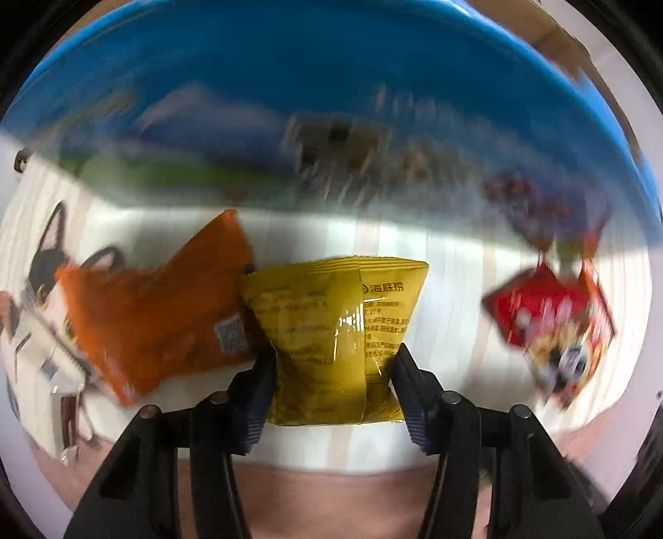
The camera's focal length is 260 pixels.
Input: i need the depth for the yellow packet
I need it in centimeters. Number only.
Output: 9.4
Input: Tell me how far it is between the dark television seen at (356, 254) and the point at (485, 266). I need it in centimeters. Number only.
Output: Not in frame
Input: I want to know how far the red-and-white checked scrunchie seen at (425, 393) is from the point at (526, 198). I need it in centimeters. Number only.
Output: Not visible
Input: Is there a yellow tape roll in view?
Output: No
